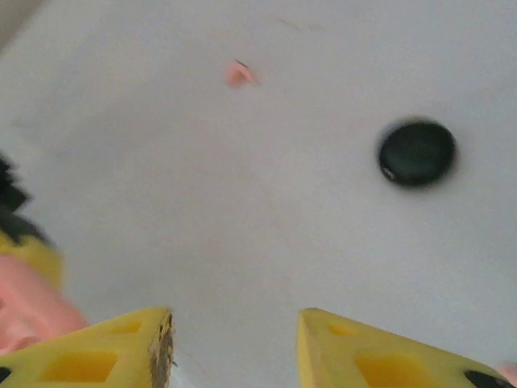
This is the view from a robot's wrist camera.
**Question:** In image terms, which way, left or right, should the gripper shift to go from the disc seen at [415, 152] over to the small earbud seen at [238, 73]?
**Answer:** Left

**Question:** Scanning sideways across the image, starting from which edge, right or left, would the case seen at [5, 310] turn up later?
**Answer:** Right

**Question:** If a hook dragged the case seen at [5, 310] horizontally until it lined up with the picture's centre, would it move left or right?
**Answer:** Right

**Question:** From the camera's view, which side of the small earbud seen at [238, 73] should you push, left or right, to slide it toward the disc seen at [415, 152]?
**Answer:** Left

